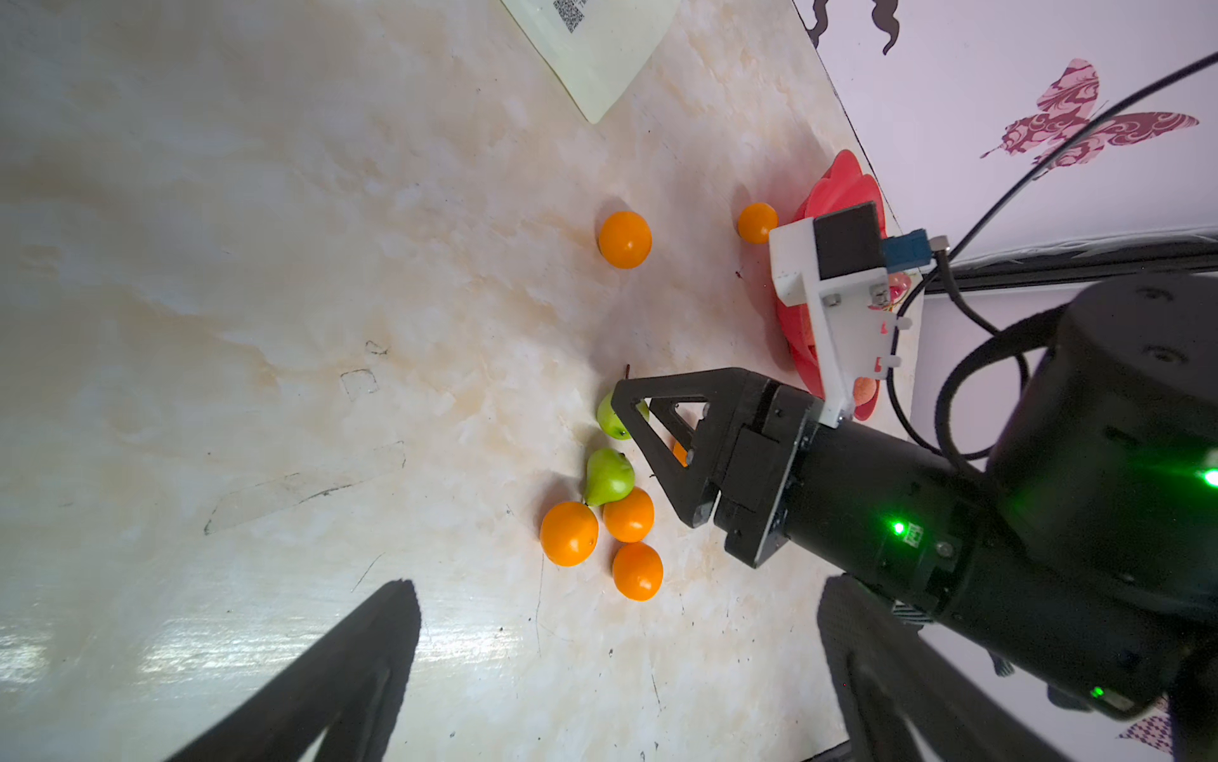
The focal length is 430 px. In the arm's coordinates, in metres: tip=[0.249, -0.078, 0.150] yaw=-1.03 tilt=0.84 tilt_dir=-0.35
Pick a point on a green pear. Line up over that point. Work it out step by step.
Green pear: pixel (611, 474)
Going straight down, the gripper lands at: (413, 486)
Error right in the image ≈ 0.102 m
Error up in the image ≈ -0.005 m, after correcting for the viewing angle (in raw pixels, the point is above the landing spot)
Image right, in the arm's axes = (cos(yaw), sin(yaw)) = (cos(-1.03), sin(-1.03)) = (0.515, -0.857)
Image up, in the arm's axes = (-sin(yaw), cos(yaw)) = (0.857, 0.515)
Move = error right * image right + error up * image up = 0.102 * (0.515, -0.857) + (-0.005) * (0.857, 0.515) = (0.048, -0.090) m
Goal = tip + move = (0.249, -0.078) + (0.048, -0.090) = (0.297, -0.168) m
Length of the move = sqrt(0.048^2 + (-0.090)^2) = 0.102 m
Lined up before moving (within 0.02 m)? 0.102 >= 0.02, so no
